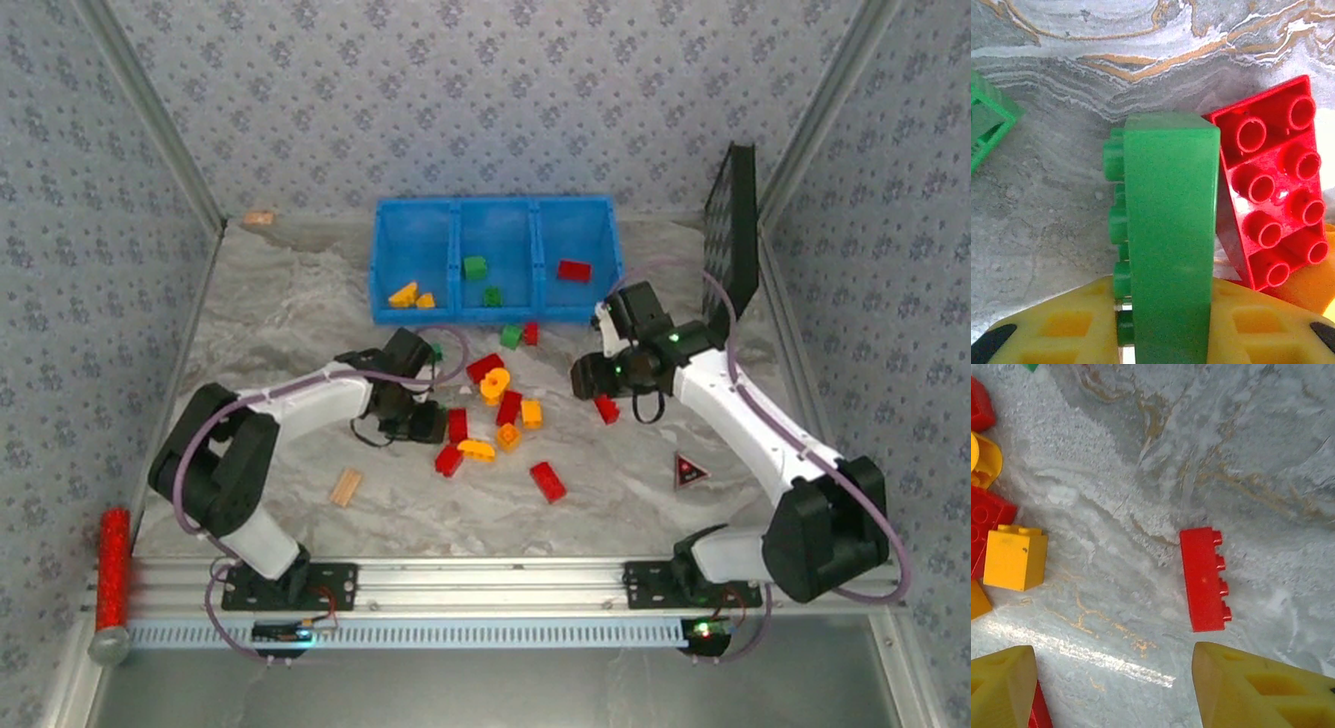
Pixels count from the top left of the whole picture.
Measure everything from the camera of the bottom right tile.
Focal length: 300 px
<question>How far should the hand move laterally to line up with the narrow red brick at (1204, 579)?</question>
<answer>Right: 5.6 centimetres</answer>
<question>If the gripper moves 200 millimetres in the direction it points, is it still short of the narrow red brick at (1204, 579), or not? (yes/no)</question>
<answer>No</answer>
